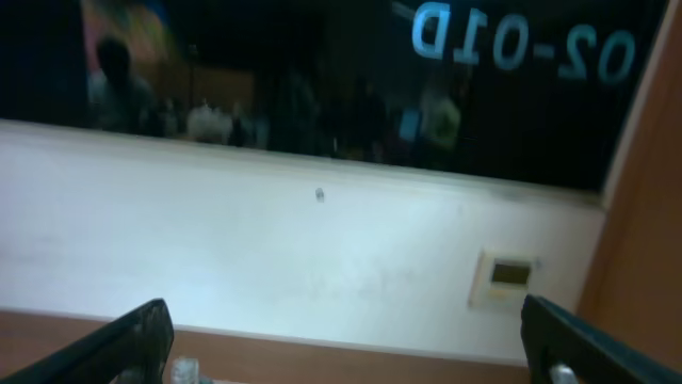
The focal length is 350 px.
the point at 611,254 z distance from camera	0.691 meters.
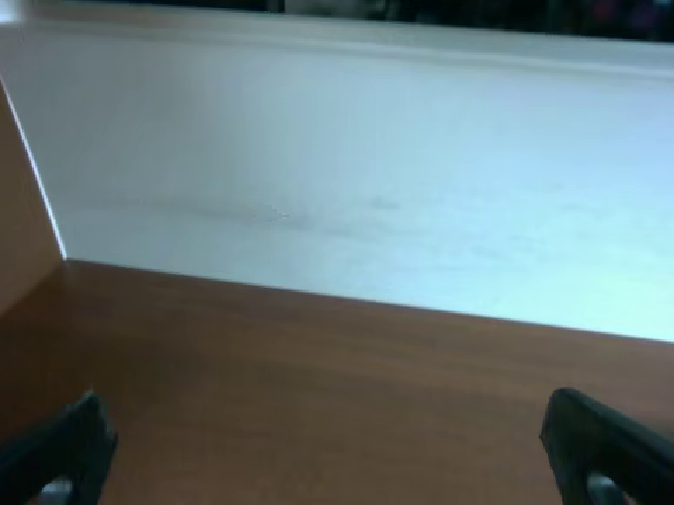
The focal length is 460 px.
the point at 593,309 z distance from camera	0.670 meters.
